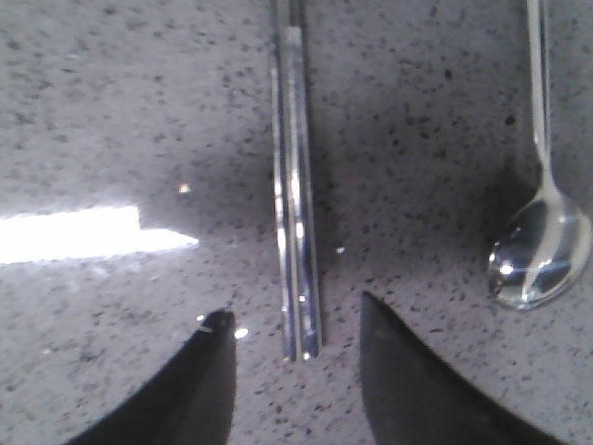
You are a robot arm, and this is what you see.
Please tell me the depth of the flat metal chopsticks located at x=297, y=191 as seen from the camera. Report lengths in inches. 6.7 inches.
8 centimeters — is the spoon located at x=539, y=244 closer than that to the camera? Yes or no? No.
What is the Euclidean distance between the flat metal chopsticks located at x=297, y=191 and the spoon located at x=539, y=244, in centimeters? 8.5 centimeters.
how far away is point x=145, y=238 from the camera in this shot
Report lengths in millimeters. 171 millimeters.
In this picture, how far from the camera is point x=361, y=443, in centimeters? 19.7 centimeters.
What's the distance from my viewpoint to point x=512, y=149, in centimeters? 17.3 centimeters.
